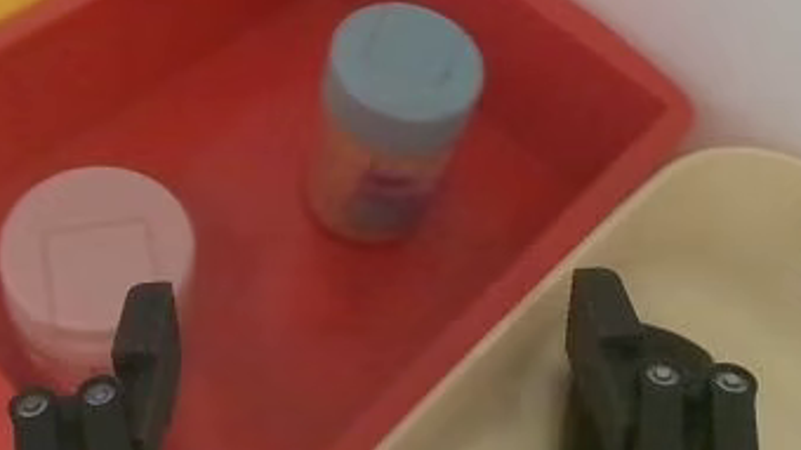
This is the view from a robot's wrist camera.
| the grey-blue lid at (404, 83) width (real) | 4.8 centimetres |
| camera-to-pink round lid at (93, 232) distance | 24.2 centimetres |
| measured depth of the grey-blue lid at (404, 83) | 28.9 centimetres |
